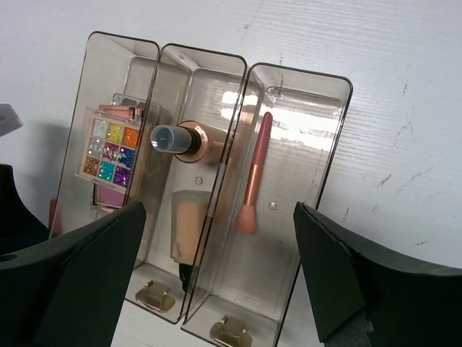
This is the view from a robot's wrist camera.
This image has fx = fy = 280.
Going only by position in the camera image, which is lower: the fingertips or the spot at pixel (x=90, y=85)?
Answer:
The fingertips.
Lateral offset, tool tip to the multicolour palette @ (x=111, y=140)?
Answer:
Left by 11 cm.
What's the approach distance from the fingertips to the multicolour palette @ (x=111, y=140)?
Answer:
12 cm.
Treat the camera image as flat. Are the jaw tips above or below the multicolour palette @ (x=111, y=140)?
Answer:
Below.
